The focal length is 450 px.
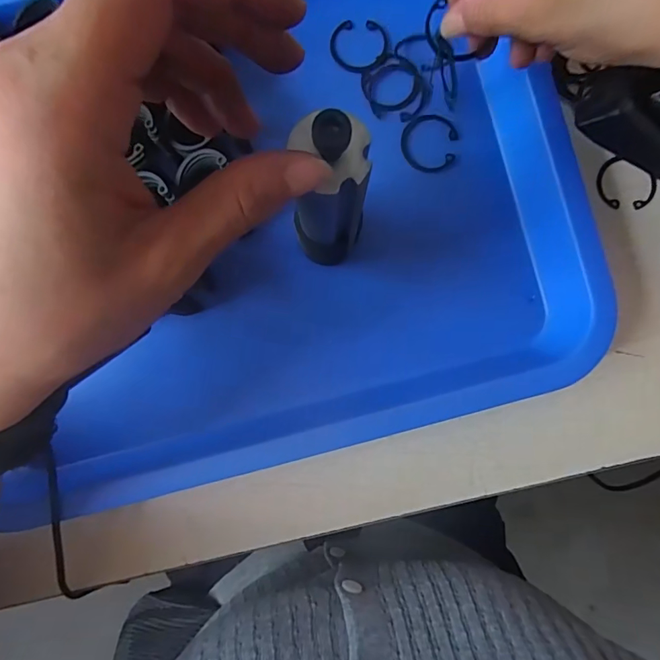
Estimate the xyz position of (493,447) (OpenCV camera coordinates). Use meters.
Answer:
(0.101, 0.072, 0.280)

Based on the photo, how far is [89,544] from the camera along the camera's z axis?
0.264m

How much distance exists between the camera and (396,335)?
29.2 cm

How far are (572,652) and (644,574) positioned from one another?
100.9 centimetres

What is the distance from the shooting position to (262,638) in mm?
228

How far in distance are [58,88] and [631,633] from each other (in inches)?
51.76

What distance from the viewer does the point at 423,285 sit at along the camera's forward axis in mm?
291

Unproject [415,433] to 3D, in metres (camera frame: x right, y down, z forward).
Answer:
(0.053, 0.064, 0.281)

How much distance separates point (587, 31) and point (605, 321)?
0.144 m

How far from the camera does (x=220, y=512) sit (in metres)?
0.277

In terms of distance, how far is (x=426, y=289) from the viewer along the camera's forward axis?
0.291 m

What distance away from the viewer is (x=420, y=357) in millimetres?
290

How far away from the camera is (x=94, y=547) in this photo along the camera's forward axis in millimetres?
265

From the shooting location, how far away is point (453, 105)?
280mm

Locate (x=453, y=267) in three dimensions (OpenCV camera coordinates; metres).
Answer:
(0.078, -0.039, 0.287)

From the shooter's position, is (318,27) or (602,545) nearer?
(318,27)

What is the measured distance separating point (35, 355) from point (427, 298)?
222 millimetres

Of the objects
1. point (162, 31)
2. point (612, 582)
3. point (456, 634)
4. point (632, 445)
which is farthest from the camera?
point (612, 582)

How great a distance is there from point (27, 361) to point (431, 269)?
0.227m

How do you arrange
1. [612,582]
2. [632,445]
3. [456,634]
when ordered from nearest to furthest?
[456,634] → [632,445] → [612,582]

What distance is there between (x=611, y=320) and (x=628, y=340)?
0.046 metres

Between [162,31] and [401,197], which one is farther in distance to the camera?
[401,197]

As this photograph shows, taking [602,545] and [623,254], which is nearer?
[623,254]
